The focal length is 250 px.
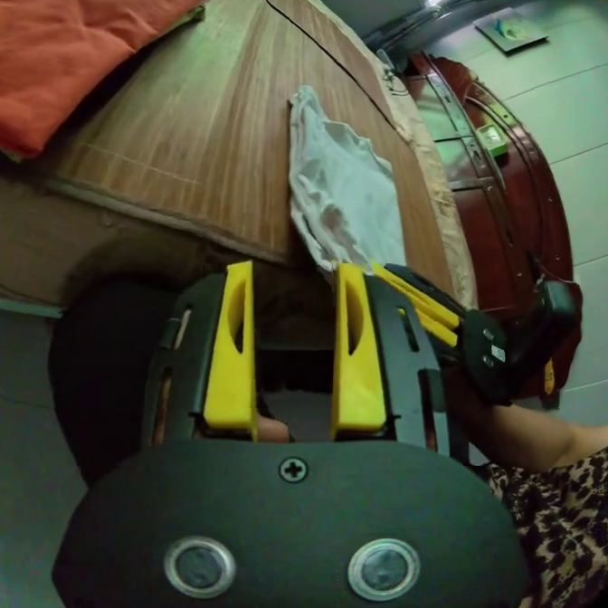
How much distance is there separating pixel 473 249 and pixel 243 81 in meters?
1.243

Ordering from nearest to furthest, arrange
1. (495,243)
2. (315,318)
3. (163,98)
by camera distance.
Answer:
(163,98), (315,318), (495,243)

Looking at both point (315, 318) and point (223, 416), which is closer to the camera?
point (223, 416)

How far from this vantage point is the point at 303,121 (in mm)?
353

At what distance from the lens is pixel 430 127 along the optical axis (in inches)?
50.61

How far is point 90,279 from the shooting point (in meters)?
0.190

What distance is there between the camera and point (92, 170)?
148 mm

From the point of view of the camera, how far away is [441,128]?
4.100ft

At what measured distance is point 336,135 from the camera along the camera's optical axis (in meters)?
0.432

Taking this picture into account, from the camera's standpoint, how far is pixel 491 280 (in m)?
1.041

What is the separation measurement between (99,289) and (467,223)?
1451 mm

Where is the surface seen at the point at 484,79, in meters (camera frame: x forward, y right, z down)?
(1.211, 1.493, -1.711)

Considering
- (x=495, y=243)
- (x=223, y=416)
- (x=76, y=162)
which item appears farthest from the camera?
(x=495, y=243)

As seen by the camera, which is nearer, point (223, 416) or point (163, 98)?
point (223, 416)

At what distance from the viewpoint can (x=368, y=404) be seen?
0.230 ft

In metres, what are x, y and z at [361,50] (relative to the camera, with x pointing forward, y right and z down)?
(1.052, 0.384, -1.532)

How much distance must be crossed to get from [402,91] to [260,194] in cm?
178.8

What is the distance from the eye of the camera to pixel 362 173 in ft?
1.597

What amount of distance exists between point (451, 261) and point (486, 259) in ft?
0.803

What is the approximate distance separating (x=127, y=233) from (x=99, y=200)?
38mm

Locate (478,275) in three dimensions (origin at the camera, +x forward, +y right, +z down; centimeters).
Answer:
(107.6, 84.5, -11.5)

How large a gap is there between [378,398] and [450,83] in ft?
7.944

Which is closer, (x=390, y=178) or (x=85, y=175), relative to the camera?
(x=85, y=175)
